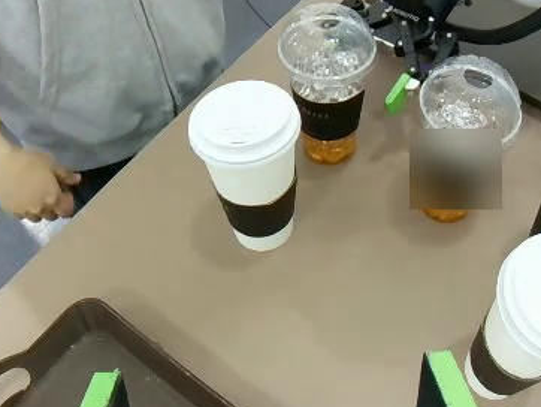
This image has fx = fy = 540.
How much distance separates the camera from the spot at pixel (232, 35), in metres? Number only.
2.222
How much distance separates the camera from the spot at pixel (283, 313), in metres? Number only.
0.506
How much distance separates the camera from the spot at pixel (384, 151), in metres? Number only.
0.602
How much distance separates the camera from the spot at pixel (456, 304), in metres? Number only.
0.494
